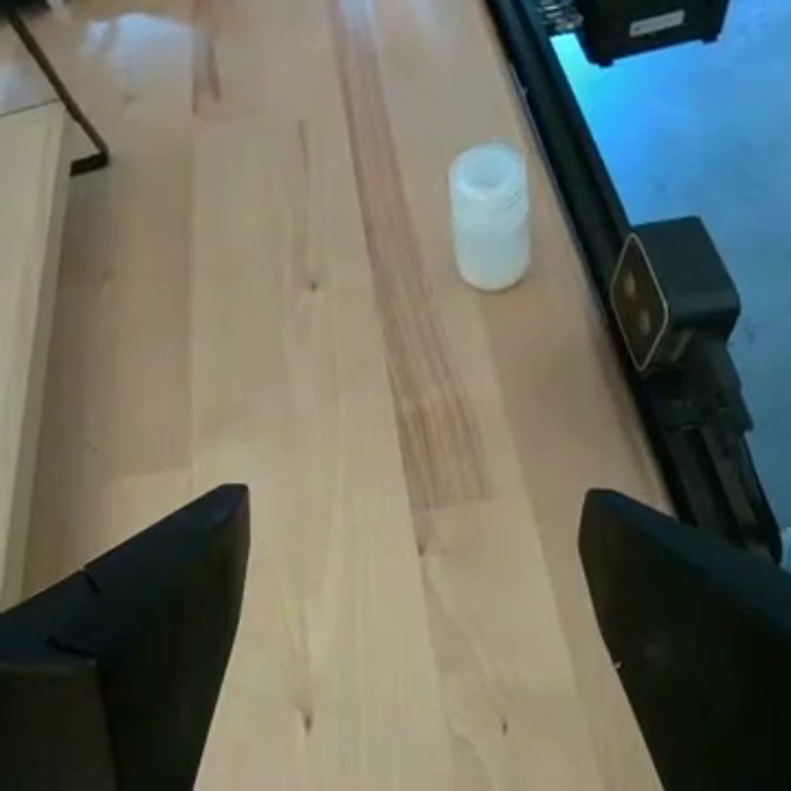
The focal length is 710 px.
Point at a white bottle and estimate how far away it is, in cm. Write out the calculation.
Position in the image: (491, 234)
Opposite edges: (485, 143), (495, 288)
Apparent span = sqrt((495 - 485)^2 + (288 - 143)^2) = 145 px
Actual span: about 6.4 cm
Distance from the camera = focal length * actual span / apparent span = 710 * 6.4 / 145 = 31.3 cm
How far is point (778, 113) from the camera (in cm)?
140.2
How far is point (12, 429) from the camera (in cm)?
29.3
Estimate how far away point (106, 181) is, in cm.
42.8
